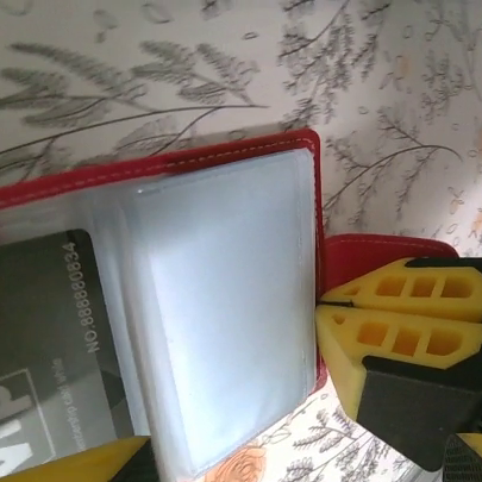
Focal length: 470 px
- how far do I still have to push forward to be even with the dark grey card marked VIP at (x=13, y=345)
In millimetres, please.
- 15mm
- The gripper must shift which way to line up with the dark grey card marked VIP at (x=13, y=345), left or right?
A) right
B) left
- B) left
